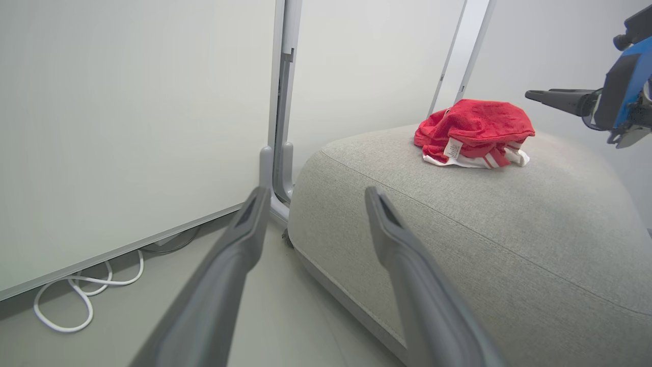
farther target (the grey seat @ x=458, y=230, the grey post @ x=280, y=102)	grey post
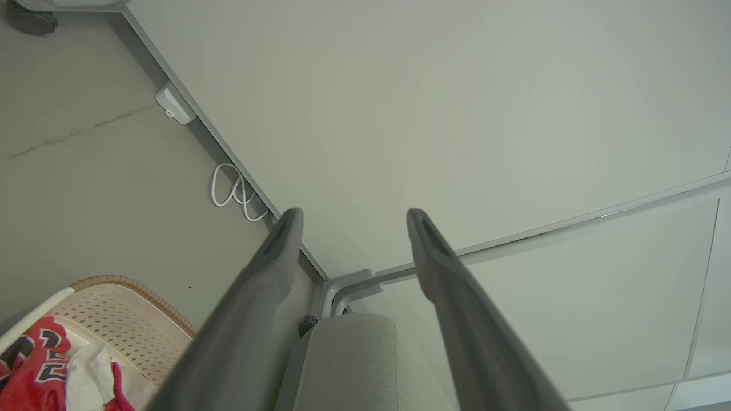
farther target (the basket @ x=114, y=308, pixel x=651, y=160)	pixel x=651, y=160
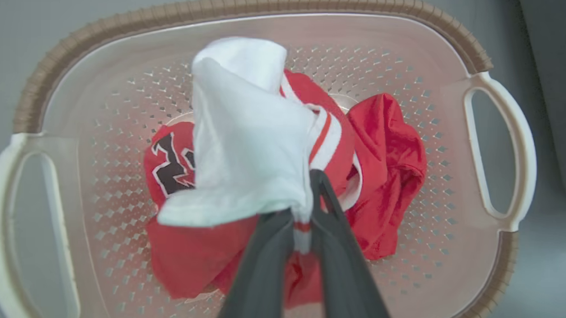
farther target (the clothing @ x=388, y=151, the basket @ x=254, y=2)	clothing
